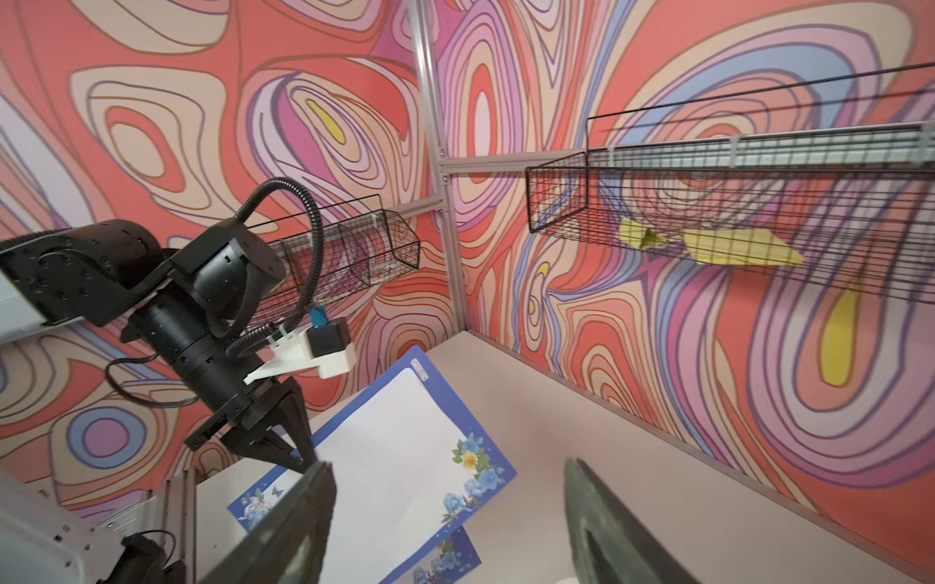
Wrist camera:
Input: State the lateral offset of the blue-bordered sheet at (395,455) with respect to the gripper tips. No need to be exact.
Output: left 6 centimeters
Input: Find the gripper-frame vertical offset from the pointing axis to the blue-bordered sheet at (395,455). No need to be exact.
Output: down 20 centimeters
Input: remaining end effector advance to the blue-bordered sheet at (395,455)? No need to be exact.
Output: around 17 centimeters
